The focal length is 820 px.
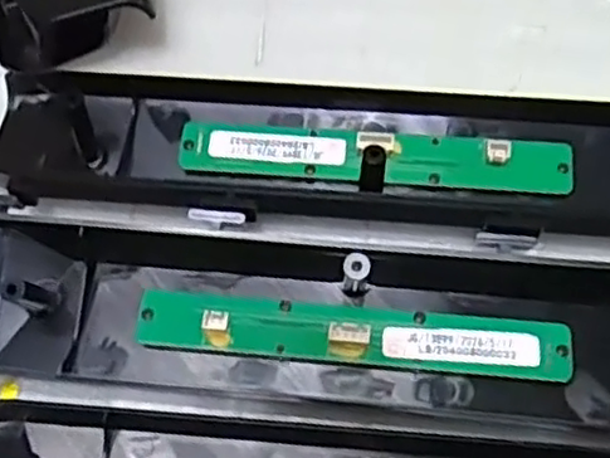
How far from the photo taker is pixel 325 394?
0.264 m

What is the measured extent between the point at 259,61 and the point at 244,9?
29 mm

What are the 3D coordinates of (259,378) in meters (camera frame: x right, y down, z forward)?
(-0.015, 0.048, 0.266)

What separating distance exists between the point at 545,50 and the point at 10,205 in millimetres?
208

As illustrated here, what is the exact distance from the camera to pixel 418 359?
0.865 ft

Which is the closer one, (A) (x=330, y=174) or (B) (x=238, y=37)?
(A) (x=330, y=174)

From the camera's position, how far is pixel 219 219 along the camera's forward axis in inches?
10.42

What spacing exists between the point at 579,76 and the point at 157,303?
0.591 feet

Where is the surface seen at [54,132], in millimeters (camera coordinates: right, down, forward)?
(-92, -35, 299)

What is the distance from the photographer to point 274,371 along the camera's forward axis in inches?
10.48

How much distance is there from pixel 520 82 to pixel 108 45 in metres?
0.159

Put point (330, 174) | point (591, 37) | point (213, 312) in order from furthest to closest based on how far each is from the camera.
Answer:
point (591, 37)
point (330, 174)
point (213, 312)

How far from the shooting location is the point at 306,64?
1.054ft

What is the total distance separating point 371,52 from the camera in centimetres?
32.4

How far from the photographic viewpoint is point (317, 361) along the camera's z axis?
26.5cm

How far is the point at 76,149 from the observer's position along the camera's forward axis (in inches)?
11.75

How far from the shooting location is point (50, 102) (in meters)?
0.298

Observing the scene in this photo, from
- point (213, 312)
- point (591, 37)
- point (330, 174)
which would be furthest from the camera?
point (591, 37)

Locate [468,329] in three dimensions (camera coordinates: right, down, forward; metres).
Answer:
(0.052, 0.032, 0.266)

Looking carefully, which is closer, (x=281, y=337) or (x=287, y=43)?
(x=281, y=337)

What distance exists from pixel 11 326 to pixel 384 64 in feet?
0.552
